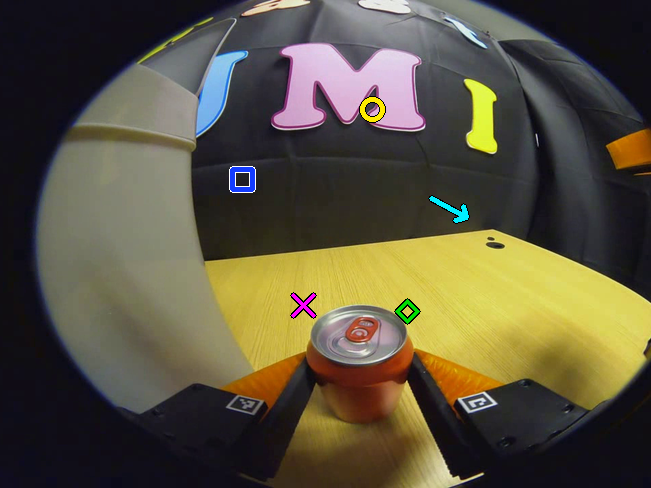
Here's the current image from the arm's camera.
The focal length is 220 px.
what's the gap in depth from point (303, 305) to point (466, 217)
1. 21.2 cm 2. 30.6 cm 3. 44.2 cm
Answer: 1. 21.2 cm
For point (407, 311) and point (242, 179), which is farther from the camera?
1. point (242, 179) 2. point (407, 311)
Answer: 1. point (242, 179)
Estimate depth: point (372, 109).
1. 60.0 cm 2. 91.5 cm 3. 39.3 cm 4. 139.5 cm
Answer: 3. 39.3 cm
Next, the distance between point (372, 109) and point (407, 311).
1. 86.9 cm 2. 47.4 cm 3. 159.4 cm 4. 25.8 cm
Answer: 2. 47.4 cm
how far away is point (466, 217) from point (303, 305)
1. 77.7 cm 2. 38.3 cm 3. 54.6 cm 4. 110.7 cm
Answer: 3. 54.6 cm
